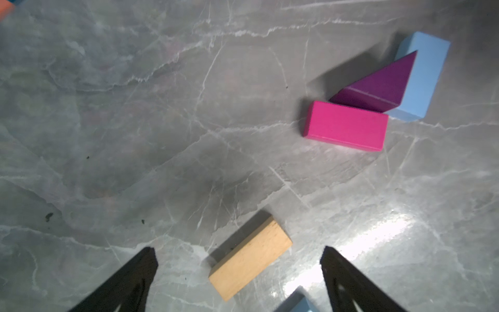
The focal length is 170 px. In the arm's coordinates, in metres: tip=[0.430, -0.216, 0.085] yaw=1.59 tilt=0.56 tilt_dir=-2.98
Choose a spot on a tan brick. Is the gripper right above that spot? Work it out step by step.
Tan brick: pixel (251, 259)
Going straight down, the gripper lands at: (249, 220)
Gap right in the image ≈ 0.002 m
Gap up in the image ≈ -0.027 m
Image right, in the arm's axes = (cos(yaw), sin(yaw)) = (cos(1.59), sin(1.59)) = (-0.019, 1.000)
Image up, in the arm's axes = (-sin(yaw), cos(yaw)) = (-1.000, -0.019)
Move = gap right × image right + gap up × image up = 0.002 × (-0.019, 1.000) + (-0.027) × (-1.000, -0.019) = (0.027, 0.003) m
Target = tip + move = (0.430, -0.216) + (0.027, 0.003) = (0.457, -0.213) m
Length of the move = √(0.027² + 0.003²) = 0.027 m
Lined up (within 0.02 m)? 0.027 ≥ 0.02, so no
